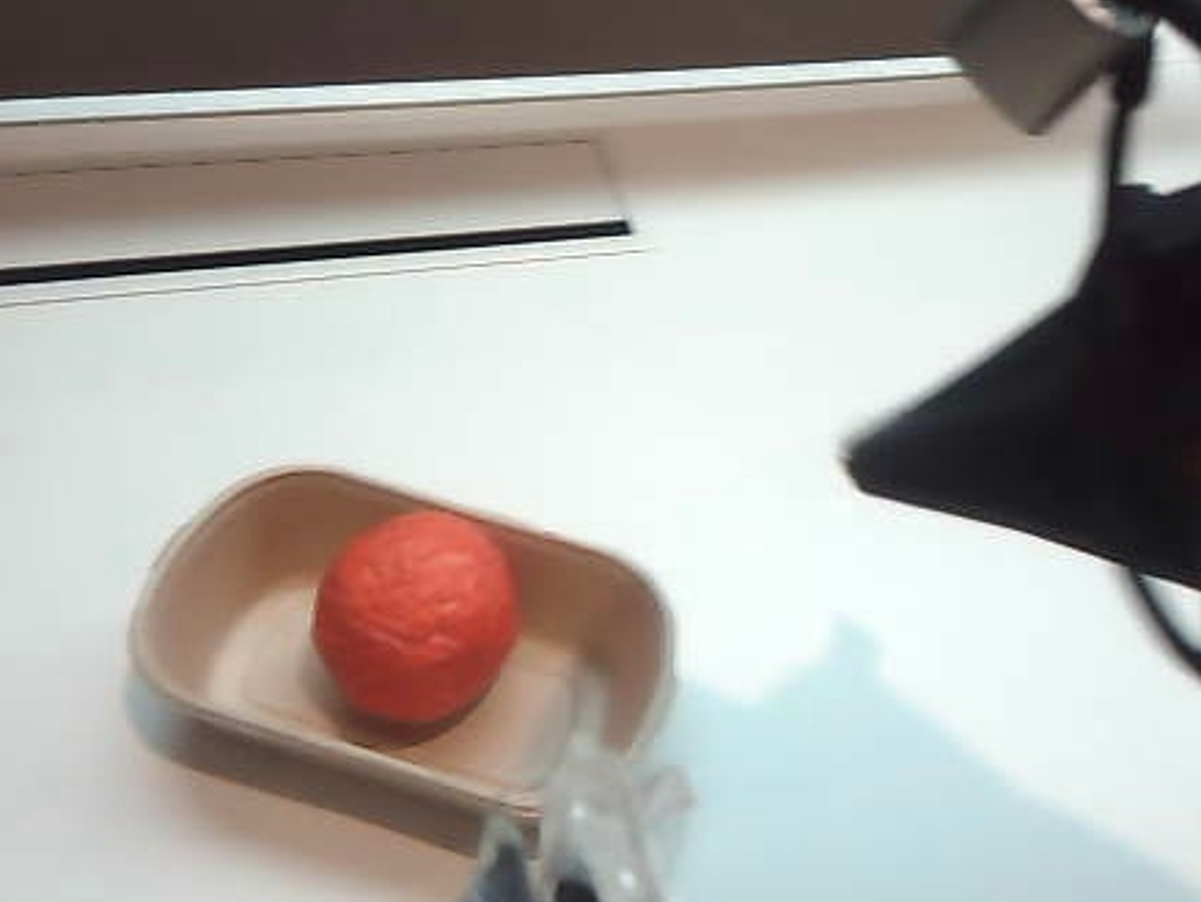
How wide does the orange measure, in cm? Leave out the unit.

7.1

